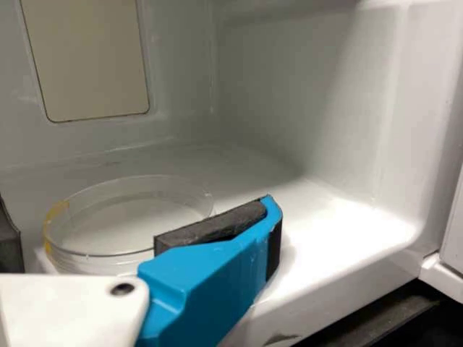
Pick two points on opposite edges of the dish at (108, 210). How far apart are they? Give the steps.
Real size ≈ 9.4 cm
Edge pixels: (44, 241), (212, 207)
Size in pixels = √((212 - 44)² + (241 - 207)²) = 171 px
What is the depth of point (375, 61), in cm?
17.9
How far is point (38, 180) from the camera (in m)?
0.28
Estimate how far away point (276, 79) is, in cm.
25.9
